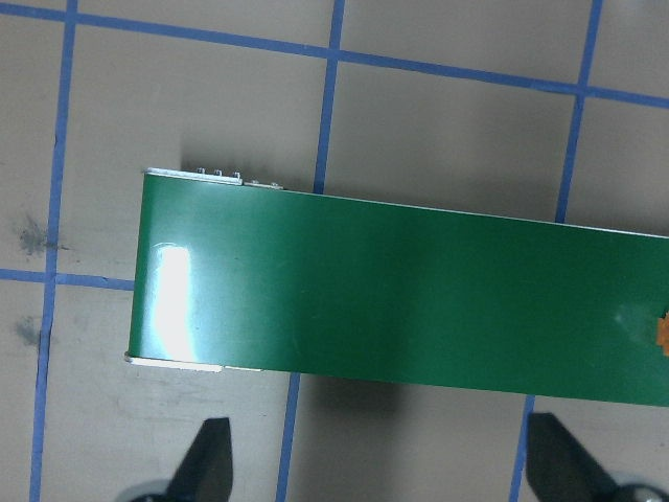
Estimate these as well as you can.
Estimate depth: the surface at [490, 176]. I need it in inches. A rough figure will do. Approximately 19 inches
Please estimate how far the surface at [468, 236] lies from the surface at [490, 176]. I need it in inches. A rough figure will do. Approximately 4 inches
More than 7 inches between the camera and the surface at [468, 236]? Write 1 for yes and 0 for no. 1
